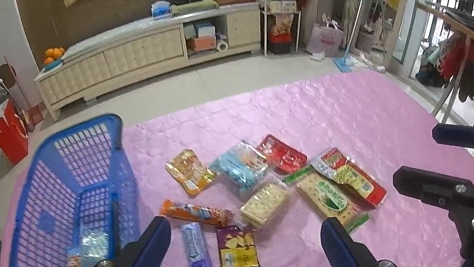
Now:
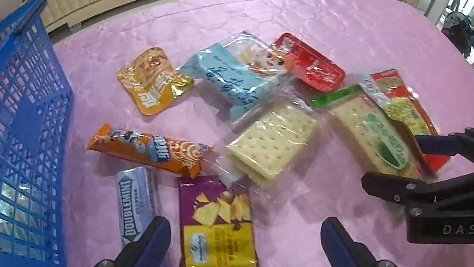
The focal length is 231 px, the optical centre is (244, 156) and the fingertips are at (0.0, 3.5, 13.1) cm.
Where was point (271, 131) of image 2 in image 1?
[261, 200]
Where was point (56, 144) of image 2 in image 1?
[130, 211]
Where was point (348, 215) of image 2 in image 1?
[308, 240]
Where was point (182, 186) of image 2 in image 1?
[218, 231]
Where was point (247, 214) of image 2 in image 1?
[252, 242]
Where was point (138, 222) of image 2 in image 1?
[197, 249]
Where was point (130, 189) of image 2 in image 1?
[191, 233]
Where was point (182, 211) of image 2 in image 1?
[219, 242]
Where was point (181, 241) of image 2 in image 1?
[220, 257]
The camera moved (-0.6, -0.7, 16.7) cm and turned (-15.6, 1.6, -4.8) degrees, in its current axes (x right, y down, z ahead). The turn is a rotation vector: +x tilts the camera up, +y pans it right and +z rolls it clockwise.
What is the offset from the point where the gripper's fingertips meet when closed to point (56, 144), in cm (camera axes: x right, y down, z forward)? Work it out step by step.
In image 1: (130, 211)
Lens distortion: too large to triangulate
Depth ≈ 16.9 cm
Right of the camera ≈ -18.4 cm
Down from the camera ≈ -1.1 cm
Offset = (right, down, depth) - fingertips = (-18.4, -1.1, 16.9) - (0.0, 3.5, 13.1) = (-18.4, -4.6, 3.8) cm
Between the fingers? no
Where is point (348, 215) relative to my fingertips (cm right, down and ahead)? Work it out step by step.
In image 1: (308, 240)
Lens distortion: large, but it mostly cancels out here
Corrected for the turn = (308, 240) rotated by (15.6, -1.6, 4.8) degrees = (293, 178)
Shift in x = 293 - 348 = -55 px
Pixels from centre = 293 - 244 = 49 px
Depth = (focal length · move right - pixels from centre · move ahead) / shift = (231 · (-0.6) - 49 · 16.7) / (-55) = (-138.6 - 818.3) / (-55) = -956.9 / (-55) = 17.4 cm
Right of the camera ≈ 8.6 cm
Down from the camera ≈ 5.0 cm
Offset = (right, down, depth) - fingertips = (8.6, 5.0, 17.4) - (0.0, 3.5, 13.1) = (8.6, 1.5, 4.3) cm
Between the fingers? no
